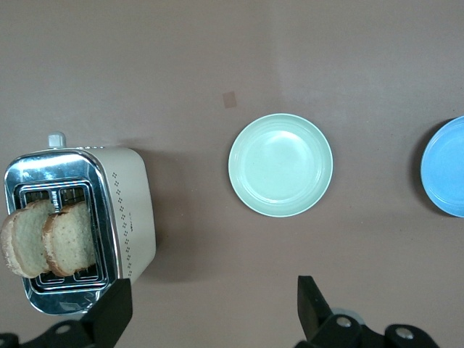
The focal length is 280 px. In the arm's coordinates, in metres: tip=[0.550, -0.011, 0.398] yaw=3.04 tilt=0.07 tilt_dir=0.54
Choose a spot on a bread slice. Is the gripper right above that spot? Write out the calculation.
Bread slice: at (23, 249)
Where the gripper would land: (239, 183)
Gap right in the image ≈ -0.287 m
Gap up in the image ≈ -0.058 m
Image right, in the arm's axes = (cos(yaw), sin(yaw)) = (cos(3.04), sin(3.04)) = (-0.995, 0.101)
Image up, in the arm's axes = (-sin(yaw), cos(yaw)) = (-0.101, -0.995)
Move = gap right * image right + gap up * image up = -0.287 * (-0.995, 0.101) + (-0.058) * (-0.101, -0.995) = (0.291, 0.029) m
Target = tip + move = (0.550, -0.011) + (0.291, 0.029) = (0.841, 0.018) m
Length of the move = sqrt(0.291^2 + 0.029^2) = 0.292 m
Lined up (within 0.02 m)? 0.292 >= 0.02, so no
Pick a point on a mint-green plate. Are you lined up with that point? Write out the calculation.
Mint-green plate: at (280, 162)
Where the gripper would land: (239, 183)
Gap right in the image ≈ 0.081 m
Gap up in the image ≈ 0.038 m
Image right, in the arm's axes = (cos(yaw), sin(yaw)) = (cos(3.04), sin(3.04)) = (-0.995, 0.101)
Image up, in the arm's axes = (-sin(yaw), cos(yaw)) = (-0.101, -0.995)
Move = gap right * image right + gap up * image up = 0.081 * (-0.995, 0.101) + 0.038 * (-0.101, -0.995) = (-0.084, -0.030) m
Target = tip + move = (0.550, -0.011) + (-0.084, -0.030) = (0.466, -0.041) m
Length of the move = sqrt((-0.084)^2 + (-0.030)^2) = 0.089 m
Lined up (within 0.02 m)? 0.089 >= 0.02, so no
